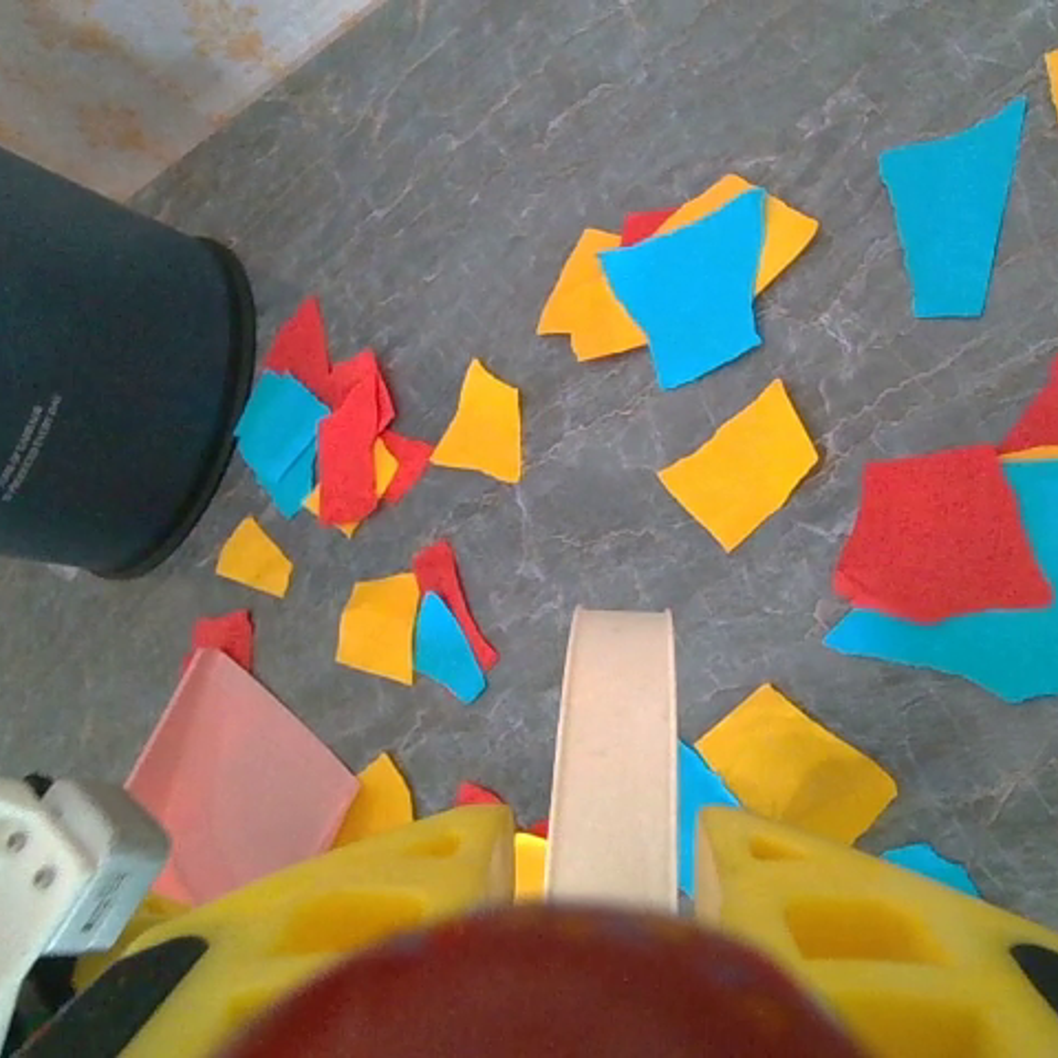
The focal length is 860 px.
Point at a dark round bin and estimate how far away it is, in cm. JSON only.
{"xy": [76, 336], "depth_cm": 43.1}
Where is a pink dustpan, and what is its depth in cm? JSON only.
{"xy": [241, 783], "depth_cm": 44.0}
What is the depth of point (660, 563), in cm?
32.3
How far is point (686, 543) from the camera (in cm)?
31.8
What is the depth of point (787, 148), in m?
0.325
